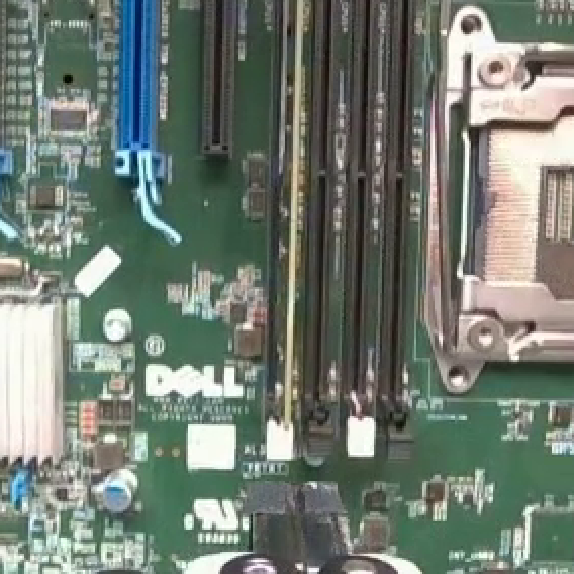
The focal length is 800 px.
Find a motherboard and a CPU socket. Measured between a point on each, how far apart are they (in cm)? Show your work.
Motherboard: pixel (304, 148), depth ≈ 21.1 cm
CPU socket: pixel (564, 148), depth ≈ 21.2 cm
Offset in the image plane ≈ 7.0 cm
Depth offset = 21.2 − 21.1 = 0.1 cm
Straight-line distance = √(offset in the image plane² + depth offset²) = √(7.0² + 0.1²) = 7.0 cm
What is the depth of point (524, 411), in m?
0.219
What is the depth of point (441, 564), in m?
0.221
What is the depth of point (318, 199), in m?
0.211
